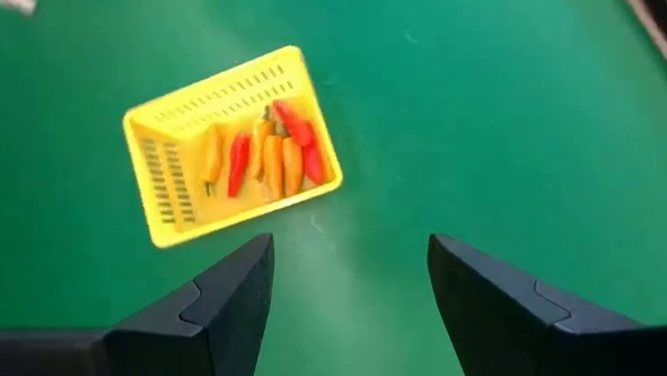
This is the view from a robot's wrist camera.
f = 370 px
What's the camera depth reading for the surface at <217, 373>?
A) 15.4 centimetres
B) 9.8 centimetres
C) 6.2 centimetres
C
In this picture, how far from the camera is the surface at <2, 82>?
A) 84.1 centimetres
B) 184.4 centimetres
C) 38.4 centimetres
D) 17.5 centimetres
C
Depth check: is the surface at <264, 79> in front of the surface at <134, 10> from the camera's point of view?
A) Yes
B) No
A
For this image, determine the depth of the surface at <474, 43>.
A) 31.7 centimetres
B) 17.1 centimetres
A
